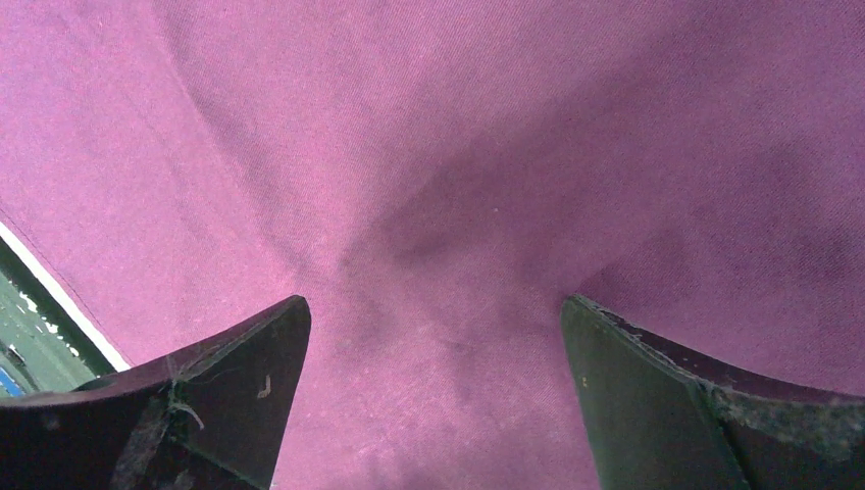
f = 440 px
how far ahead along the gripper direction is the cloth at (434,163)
3.5 cm
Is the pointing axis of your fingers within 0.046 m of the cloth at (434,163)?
Yes
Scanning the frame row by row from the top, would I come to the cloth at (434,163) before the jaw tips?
Yes
